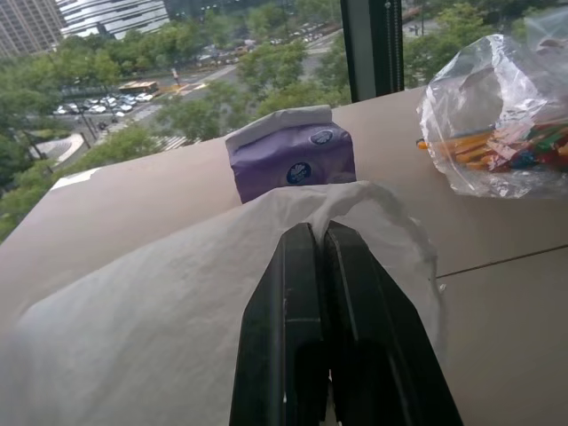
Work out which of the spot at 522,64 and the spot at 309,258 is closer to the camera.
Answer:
The spot at 309,258.
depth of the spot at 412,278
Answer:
About 12.0 cm.
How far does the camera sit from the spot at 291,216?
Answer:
About 11.9 cm.
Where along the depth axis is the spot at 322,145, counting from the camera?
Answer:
About 33.7 cm.
